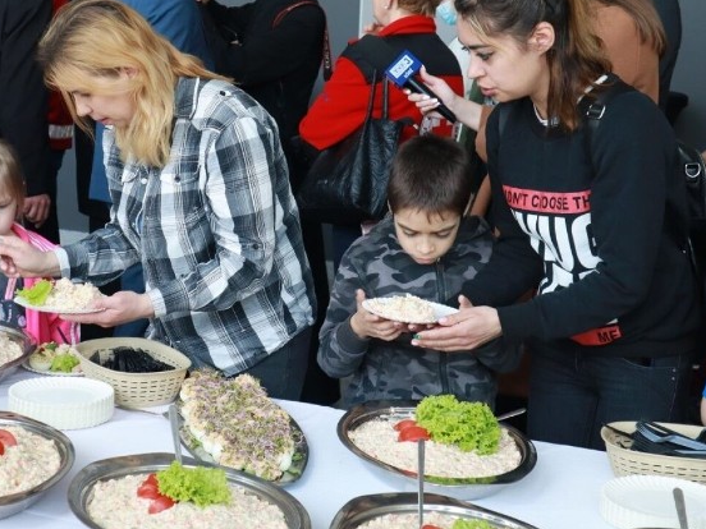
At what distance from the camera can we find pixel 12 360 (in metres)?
2.17

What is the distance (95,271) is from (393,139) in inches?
47.4

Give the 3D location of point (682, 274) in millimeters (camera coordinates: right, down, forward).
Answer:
(690, 20, 2331)

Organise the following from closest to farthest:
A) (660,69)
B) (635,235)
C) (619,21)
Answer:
1. (635,235)
2. (619,21)
3. (660,69)

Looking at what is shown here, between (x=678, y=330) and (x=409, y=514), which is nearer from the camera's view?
(x=409, y=514)

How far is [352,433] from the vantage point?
199 cm

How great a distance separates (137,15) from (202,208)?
44cm

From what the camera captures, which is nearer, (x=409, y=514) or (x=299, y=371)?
(x=409, y=514)

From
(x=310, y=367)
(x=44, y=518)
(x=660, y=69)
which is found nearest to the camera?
(x=44, y=518)

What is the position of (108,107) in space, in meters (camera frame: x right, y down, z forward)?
(-0.51, -0.33, 2.24)

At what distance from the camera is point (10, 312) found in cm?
273

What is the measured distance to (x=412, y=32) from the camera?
140 inches

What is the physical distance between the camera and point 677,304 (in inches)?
91.8

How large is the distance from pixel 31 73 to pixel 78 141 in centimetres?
116

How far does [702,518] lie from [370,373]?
38.9 inches

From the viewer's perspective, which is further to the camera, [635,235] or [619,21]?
[619,21]

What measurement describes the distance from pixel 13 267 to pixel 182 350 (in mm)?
494

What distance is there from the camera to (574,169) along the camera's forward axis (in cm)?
219

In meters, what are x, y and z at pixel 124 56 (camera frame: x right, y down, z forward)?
(-0.47, -0.43, 2.19)

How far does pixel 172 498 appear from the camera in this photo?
157 cm

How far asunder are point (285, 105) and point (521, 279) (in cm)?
202

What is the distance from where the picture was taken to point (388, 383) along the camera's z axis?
8.24 feet

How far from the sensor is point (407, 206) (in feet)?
7.99
